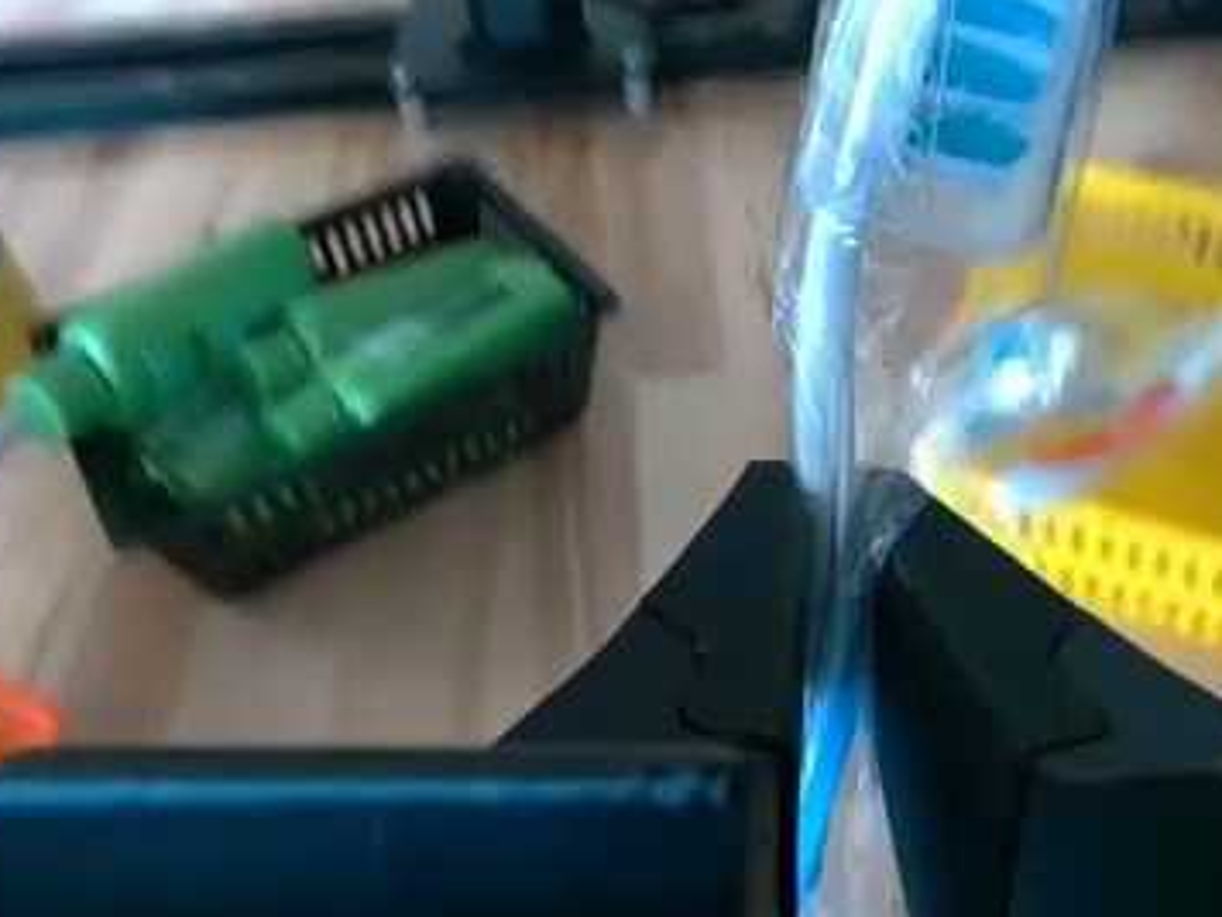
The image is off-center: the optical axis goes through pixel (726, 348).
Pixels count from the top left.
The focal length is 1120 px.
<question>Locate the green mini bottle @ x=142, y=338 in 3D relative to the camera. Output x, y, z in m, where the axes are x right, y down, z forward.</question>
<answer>(-0.166, -0.002, 0.315)</answer>
